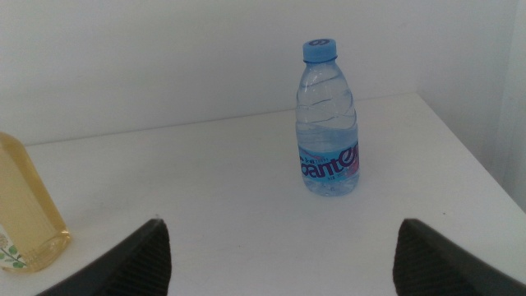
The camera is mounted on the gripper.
Is the bottle at pixel (325, 112) positioned less than 10 centimetres from the arm's fingertips? True or false?
Answer:
False
